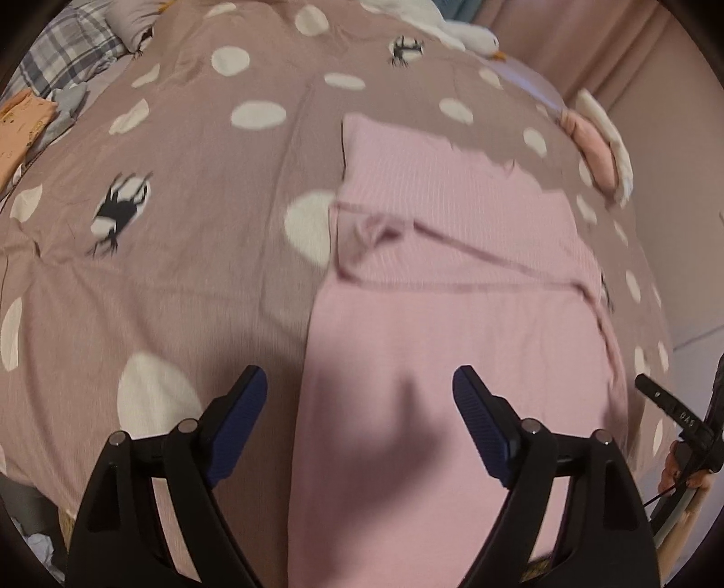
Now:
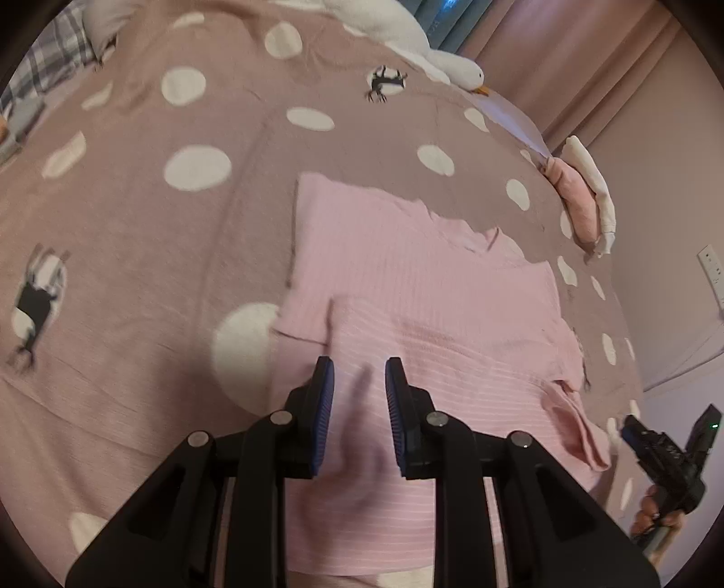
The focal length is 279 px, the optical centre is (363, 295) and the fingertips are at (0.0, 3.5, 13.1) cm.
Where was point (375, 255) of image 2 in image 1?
[409, 168]
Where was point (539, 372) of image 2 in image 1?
[558, 276]
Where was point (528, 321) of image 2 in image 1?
[546, 234]
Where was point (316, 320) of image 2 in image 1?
[365, 197]
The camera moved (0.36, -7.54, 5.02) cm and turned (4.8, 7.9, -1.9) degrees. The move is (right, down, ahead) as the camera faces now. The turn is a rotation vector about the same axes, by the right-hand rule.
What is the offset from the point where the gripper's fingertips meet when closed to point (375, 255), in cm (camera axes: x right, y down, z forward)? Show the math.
Match in image 1: (409, 168)
Lens distortion: too large to triangulate
Estimated depth ≈ 23.3 cm
Right of the camera = (x − centre x) × depth ÷ focal length = (375 − 363) × 23.3 ÷ 279 = 1.0 cm
Down from the camera = (y − centre y) × depth ÷ focal length = (255 − 295) × 23.3 ÷ 279 = -3.3 cm
From the fingertips = (right, down, depth) − fingertips = (1.0, -3.3, 23.3) − (0.0, 3.5, 13.1) = (1.0, -6.8, 10.2) cm
Between the fingers? no
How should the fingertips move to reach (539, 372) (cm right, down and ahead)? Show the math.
Match in image 1: (558, 276)
Lens distortion: too large to triangulate
Estimated depth ≈ 23.4 cm
Right of the camera ≈ 17.8 cm
Down from the camera ≈ 7.8 cm
From the fingertips = (right, down, depth) − fingertips = (17.8, 7.8, 23.4) − (0.0, 3.5, 13.1) = (17.8, 4.3, 10.3) cm
Between the fingers? no
